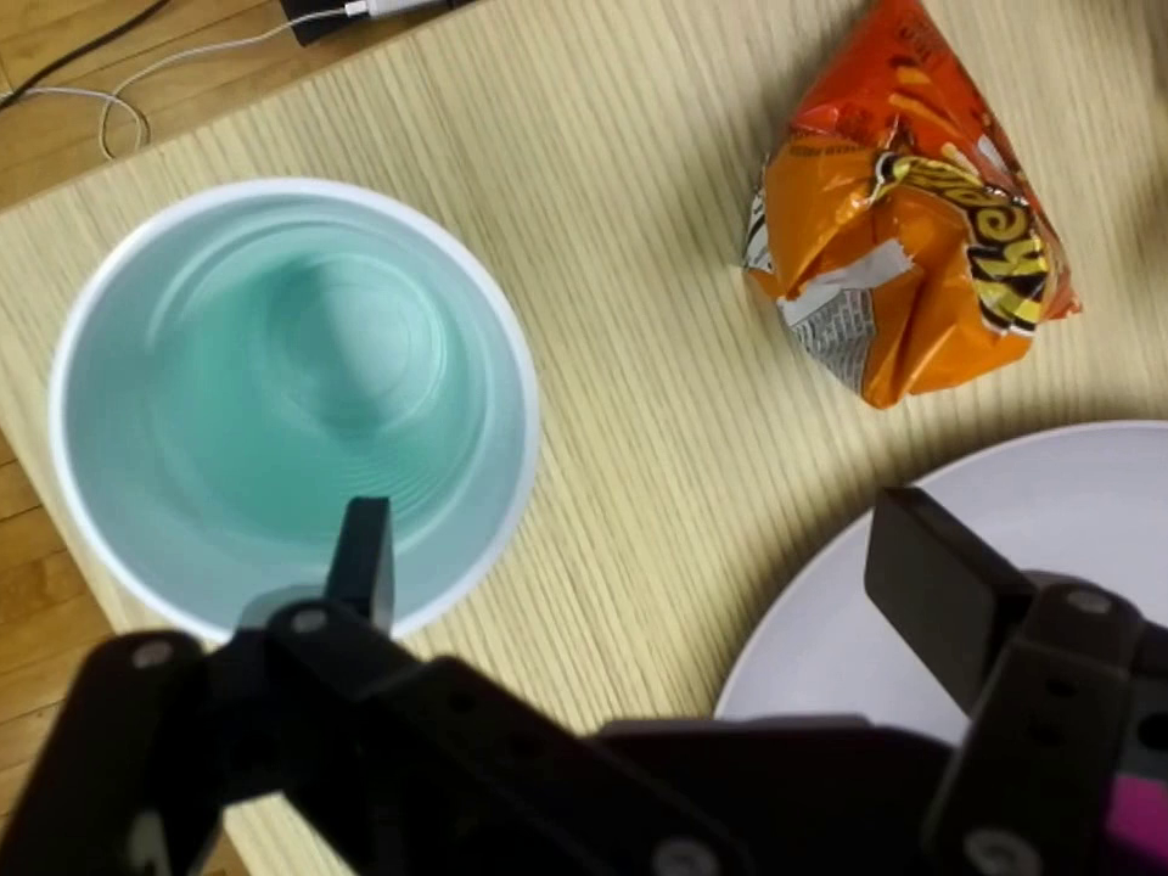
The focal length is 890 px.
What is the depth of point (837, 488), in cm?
30.5
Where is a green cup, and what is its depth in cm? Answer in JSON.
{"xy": [291, 375], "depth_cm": 27.4}
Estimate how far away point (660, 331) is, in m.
0.289
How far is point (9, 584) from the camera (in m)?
1.024
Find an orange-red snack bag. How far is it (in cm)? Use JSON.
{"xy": [908, 263], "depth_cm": 23.6}
